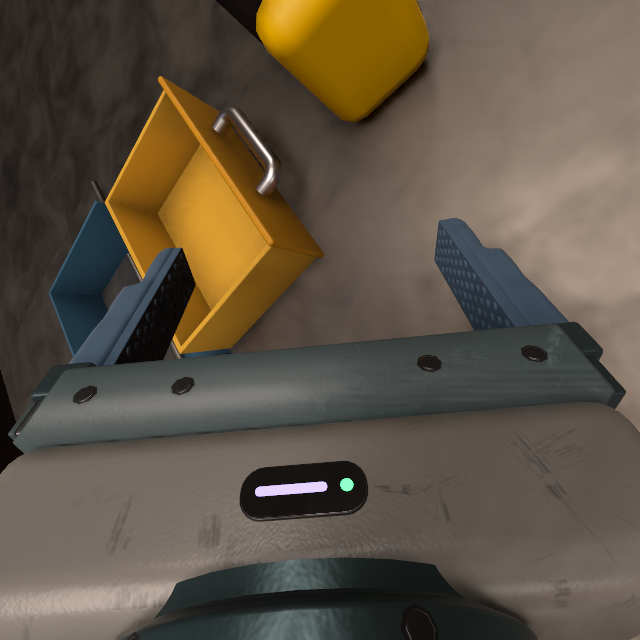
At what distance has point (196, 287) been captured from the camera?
332mm

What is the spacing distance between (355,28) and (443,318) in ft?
0.526

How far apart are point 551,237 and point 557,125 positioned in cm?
5.8

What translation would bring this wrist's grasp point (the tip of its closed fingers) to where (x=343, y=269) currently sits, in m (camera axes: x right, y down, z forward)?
(0.021, -0.007, 0.097)

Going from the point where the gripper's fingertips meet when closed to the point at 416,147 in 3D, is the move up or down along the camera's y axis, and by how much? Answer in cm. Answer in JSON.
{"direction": "up", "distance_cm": 8.0}

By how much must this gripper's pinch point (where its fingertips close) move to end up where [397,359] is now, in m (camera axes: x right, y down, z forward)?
(0.020, 0.038, -0.087)

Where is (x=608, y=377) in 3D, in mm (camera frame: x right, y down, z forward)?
(65, 13, 81)

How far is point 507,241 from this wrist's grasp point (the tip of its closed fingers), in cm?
11.8

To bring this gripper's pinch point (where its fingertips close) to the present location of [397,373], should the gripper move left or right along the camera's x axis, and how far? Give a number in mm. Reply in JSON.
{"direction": "right", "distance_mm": 19}

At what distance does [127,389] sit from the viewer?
0.074 m

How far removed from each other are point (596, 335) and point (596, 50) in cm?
14.3

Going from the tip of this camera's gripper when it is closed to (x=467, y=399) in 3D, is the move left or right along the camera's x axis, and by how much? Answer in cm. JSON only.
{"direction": "right", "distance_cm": 3.0}

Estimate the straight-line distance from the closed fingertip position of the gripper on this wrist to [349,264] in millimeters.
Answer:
98

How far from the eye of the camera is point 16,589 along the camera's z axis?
4.7 centimetres

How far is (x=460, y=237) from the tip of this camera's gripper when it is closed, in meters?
0.062

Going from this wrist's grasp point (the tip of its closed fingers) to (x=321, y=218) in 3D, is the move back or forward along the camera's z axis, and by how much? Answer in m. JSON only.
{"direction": "forward", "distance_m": 0.106}

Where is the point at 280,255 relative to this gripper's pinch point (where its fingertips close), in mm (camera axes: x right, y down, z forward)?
(-22, -13, 76)

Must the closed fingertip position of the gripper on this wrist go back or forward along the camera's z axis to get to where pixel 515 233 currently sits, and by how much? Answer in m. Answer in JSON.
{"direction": "forward", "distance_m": 0.039}

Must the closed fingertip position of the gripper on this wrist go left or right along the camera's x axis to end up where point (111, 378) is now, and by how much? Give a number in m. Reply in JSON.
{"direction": "left", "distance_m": 0.041}

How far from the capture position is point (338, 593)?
0.127 feet
